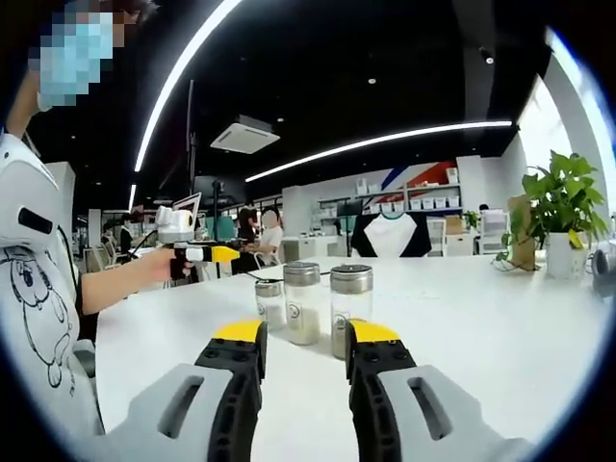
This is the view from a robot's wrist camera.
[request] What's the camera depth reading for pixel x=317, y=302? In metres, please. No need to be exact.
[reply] approximately 0.28 metres
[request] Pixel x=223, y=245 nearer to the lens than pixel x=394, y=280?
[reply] yes
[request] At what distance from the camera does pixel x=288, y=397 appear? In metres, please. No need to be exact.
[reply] approximately 0.16 metres
